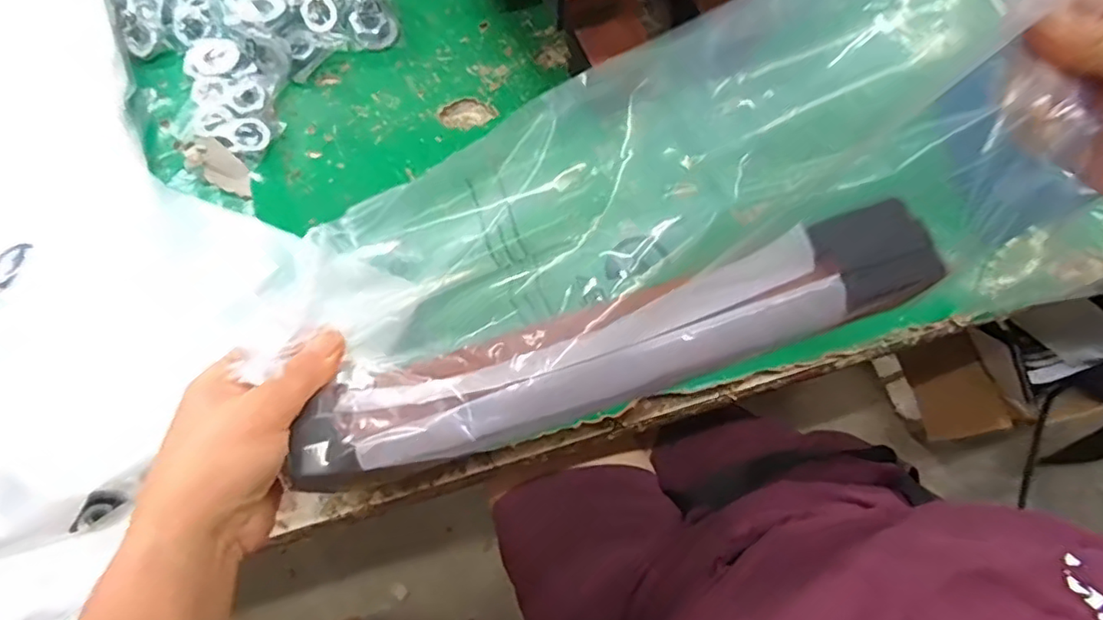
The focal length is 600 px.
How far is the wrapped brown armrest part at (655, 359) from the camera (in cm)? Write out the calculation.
Edge pixels: (288, 461), (933, 240)
True size ≈ 34.3 cm
Apparent size = √((933 − 288)² + (461 − 240)²) = 682 px
Depth = focal length × true size ÷ apparent size = 600 × 34.3 ÷ 682 = 30.2 cm
